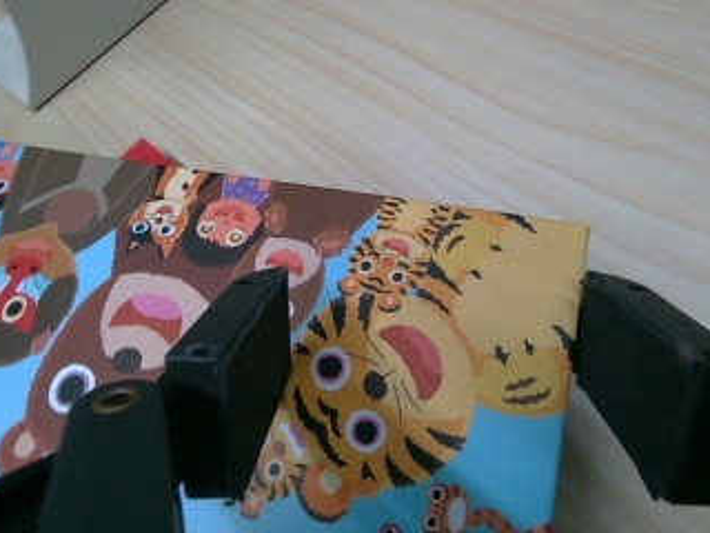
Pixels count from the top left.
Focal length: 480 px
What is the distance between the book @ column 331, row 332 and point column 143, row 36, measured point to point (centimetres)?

~21.3 cm

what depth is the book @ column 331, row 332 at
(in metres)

~0.095 m

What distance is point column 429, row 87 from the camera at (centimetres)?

~17.6 cm

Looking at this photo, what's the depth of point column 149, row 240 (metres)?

~0.117 m

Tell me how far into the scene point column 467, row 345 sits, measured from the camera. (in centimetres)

~8.9 cm

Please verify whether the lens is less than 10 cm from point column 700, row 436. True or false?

True

